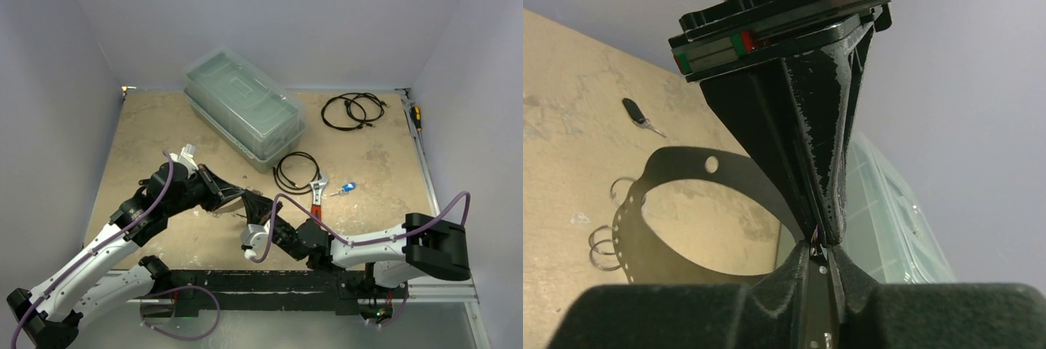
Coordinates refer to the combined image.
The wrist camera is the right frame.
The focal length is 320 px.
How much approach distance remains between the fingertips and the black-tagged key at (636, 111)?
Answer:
I'd say 33.7 cm.
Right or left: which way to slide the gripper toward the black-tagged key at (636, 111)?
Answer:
Easy: left.
